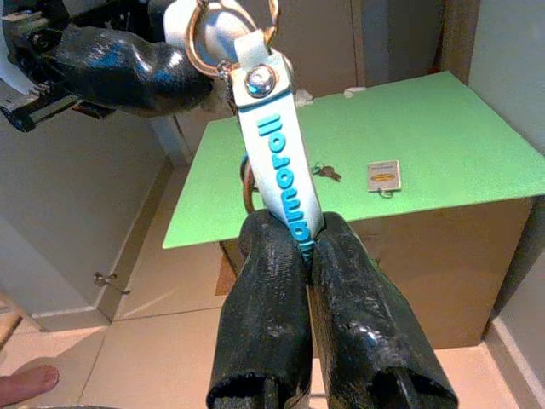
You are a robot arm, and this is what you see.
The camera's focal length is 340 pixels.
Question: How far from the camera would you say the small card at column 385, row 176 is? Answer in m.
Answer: ~0.55 m

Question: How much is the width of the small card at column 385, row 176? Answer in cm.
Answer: ~5 cm

